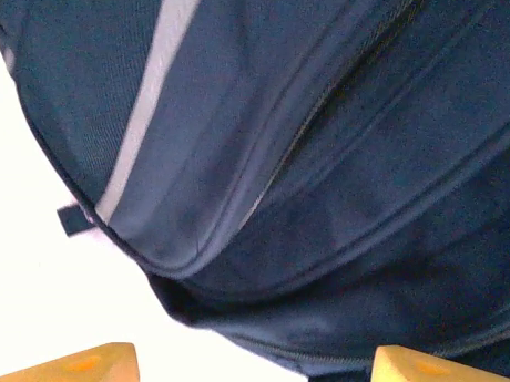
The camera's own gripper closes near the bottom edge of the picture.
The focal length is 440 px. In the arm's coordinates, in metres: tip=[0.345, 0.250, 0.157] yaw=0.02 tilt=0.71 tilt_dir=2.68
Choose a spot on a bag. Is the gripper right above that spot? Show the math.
Bag: pixel (338, 145)
Spot straight below the gripper: (384, 279)
Error right in the picture ≈ -0.014 m
Error up in the picture ≈ 0.045 m
Picture right, in the arm's axes = (cos(yaw), sin(yaw)) = (cos(0.02), sin(0.02)) = (1.000, 0.020)
Picture up, in the arm's axes = (-sin(yaw), cos(yaw)) = (-0.020, 1.000)
Move = error right · picture right + error up · picture up = -0.014 · (1.000, 0.020) + 0.045 · (-0.020, 1.000) = (-0.015, 0.045) m
New position = tip + move = (0.345, 0.250) + (-0.015, 0.045) = (0.330, 0.295) m
Length of the move = √((-0.015)² + 0.045²) = 0.047 m
Lined up (within 0.02 m)? 0.047 ≥ 0.02, so no
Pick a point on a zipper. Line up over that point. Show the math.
Zipper: pixel (403, 14)
Spot straight below the gripper: (384, 279)
Error right in the picture ≈ 0.009 m
Error up in the picture ≈ 0.082 m
Picture right, in the arm's axes = (cos(yaw), sin(yaw)) = (cos(0.02), sin(0.02)) = (1.000, 0.020)
Picture up, in the arm's axes = (-sin(yaw), cos(yaw)) = (-0.020, 1.000)
Move = error right · picture right + error up · picture up = 0.009 · (1.000, 0.020) + 0.082 · (-0.020, 1.000) = (0.007, 0.082) m
New position = tip + move = (0.345, 0.250) + (0.007, 0.082) = (0.352, 0.332) m
Length of the move = √(0.007² + 0.082²) = 0.082 m
Lined up before the move (within 0.02 m)? 0.082 ≥ 0.02, so no
